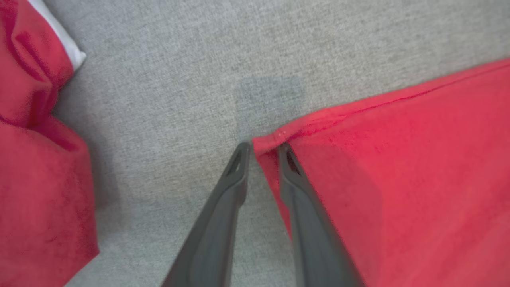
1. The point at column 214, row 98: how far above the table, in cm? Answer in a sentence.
Measured up from the table, the point at column 214, row 98 is at 0 cm.
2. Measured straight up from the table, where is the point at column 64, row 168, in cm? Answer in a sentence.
Measured up from the table, the point at column 64, row 168 is at 3 cm.
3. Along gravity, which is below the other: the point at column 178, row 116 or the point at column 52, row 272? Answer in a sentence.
The one that's lower is the point at column 178, row 116.
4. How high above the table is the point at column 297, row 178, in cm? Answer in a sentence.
The point at column 297, row 178 is 3 cm above the table.
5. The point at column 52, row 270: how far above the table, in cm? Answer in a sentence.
Relative to the table, the height of the point at column 52, row 270 is 4 cm.
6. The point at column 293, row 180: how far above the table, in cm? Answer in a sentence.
Measured up from the table, the point at column 293, row 180 is at 3 cm.
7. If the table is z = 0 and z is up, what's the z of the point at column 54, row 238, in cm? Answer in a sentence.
Relative to the table, the height of the point at column 54, row 238 is 4 cm.
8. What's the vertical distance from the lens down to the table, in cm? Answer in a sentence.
The camera is 10 cm above the table.
